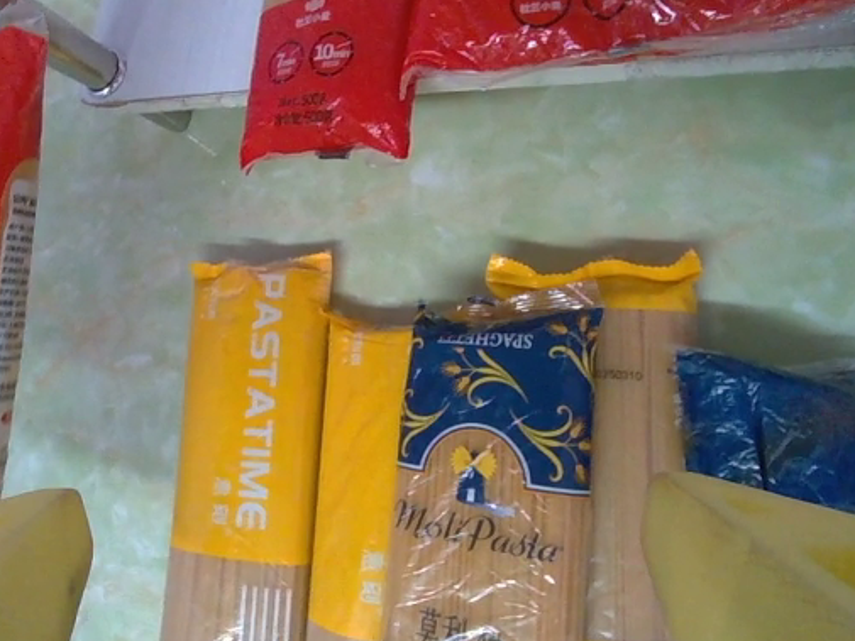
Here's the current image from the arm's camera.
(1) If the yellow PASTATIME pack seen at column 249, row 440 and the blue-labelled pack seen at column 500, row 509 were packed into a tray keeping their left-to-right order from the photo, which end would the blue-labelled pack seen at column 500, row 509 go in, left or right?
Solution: right
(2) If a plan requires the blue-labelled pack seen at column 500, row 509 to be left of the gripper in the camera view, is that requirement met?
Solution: no
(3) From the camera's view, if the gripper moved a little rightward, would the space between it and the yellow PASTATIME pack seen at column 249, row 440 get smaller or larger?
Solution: larger
